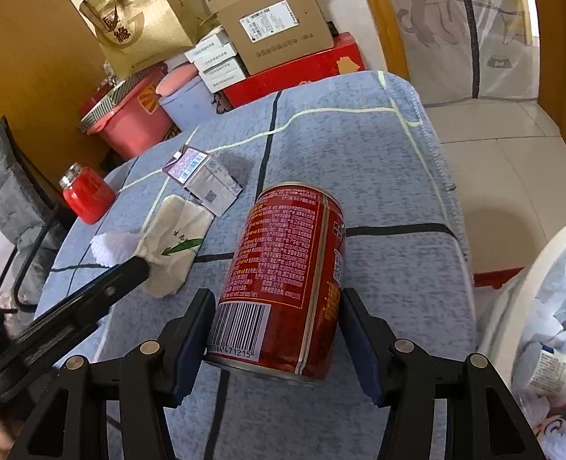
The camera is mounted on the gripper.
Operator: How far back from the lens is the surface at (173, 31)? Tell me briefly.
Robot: 51.0 centimetres.
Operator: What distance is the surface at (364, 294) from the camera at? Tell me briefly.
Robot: Roughly 14.3 centimetres from the viewpoint.
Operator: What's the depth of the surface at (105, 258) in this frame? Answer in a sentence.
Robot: The surface at (105, 258) sits about 25.6 centimetres away.
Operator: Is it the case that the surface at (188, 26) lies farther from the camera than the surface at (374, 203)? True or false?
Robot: true
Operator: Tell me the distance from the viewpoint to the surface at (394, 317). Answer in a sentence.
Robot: The depth is 12.9 centimetres.
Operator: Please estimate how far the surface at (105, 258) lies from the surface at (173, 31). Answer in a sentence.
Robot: They're about 60.8 centimetres apart.
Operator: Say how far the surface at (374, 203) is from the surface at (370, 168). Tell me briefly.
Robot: Estimated: 3.9 centimetres.
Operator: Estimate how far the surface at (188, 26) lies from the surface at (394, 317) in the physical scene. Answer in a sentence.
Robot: The distance is about 76.7 centimetres.
